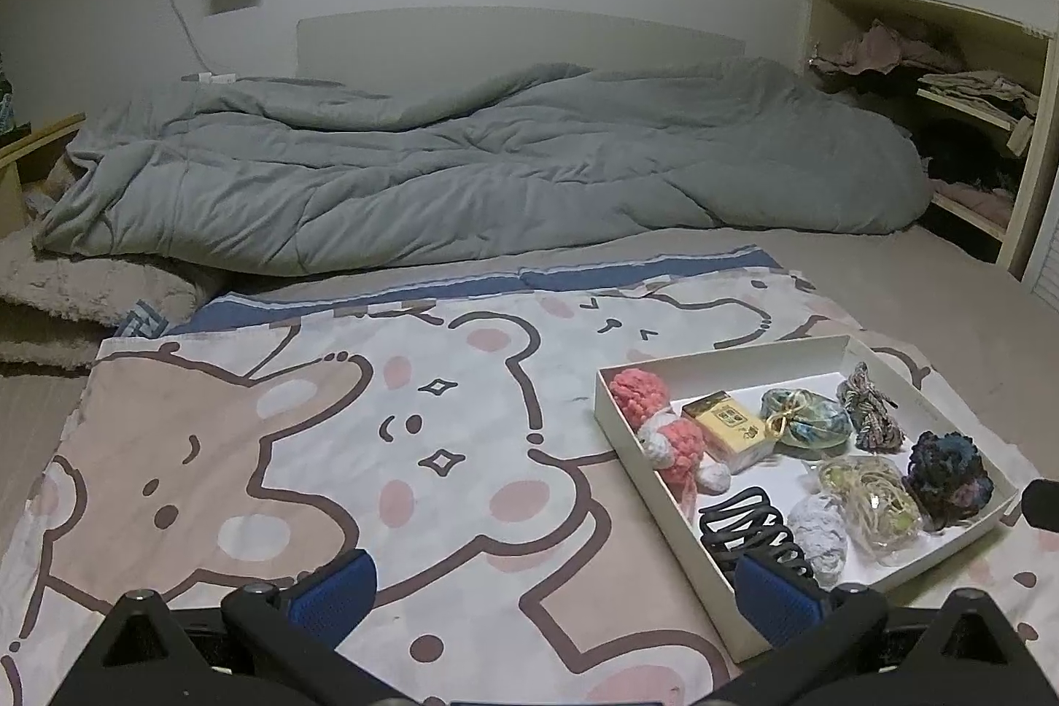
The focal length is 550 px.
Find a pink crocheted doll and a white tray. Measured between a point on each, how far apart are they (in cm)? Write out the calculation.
Pink crocheted doll: pixel (672, 440), depth ≈ 39.7 cm
White tray: pixel (813, 365), depth ≈ 55.0 cm
Offset in the image plane ≈ 21.2 cm
Depth offset = 55.0 - 39.7 = 15.3 cm
Total distance = √(offset in the image plane² + depth offset²) = √(21.2² + 15.3²) = 26.1 cm
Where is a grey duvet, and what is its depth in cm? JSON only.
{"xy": [262, 176], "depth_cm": 65.2}
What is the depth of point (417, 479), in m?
0.418
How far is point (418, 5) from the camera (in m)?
0.919
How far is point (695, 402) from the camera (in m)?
0.475
